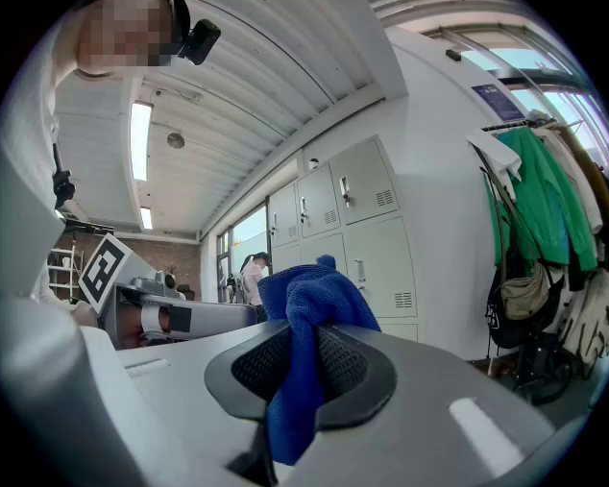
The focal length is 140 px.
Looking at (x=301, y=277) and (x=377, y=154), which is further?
(x=377, y=154)

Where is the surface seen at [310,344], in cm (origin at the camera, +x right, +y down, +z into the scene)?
(0.4, 7.1, 8.9)

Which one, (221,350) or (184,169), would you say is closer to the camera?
(221,350)

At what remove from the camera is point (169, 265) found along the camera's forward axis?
3.275 meters

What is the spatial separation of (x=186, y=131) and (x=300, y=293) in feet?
7.166

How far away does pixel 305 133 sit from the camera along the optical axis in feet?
4.656

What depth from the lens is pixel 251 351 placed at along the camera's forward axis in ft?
0.192

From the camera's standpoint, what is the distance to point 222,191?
7.990 feet

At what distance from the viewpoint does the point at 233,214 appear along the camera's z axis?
2744 mm

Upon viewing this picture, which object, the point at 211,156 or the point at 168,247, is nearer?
the point at 211,156

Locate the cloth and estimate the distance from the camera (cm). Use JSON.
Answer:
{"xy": [306, 305], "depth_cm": 9.7}

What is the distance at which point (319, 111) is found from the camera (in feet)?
4.281

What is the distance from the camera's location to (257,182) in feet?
6.864

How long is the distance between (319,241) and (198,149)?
6.611 feet

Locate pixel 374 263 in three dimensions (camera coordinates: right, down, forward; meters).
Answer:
(0.315, 0.091, 0.617)

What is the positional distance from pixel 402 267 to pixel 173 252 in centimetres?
512.8

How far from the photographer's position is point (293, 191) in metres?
0.996

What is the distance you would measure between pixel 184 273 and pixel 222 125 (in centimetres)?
419.1
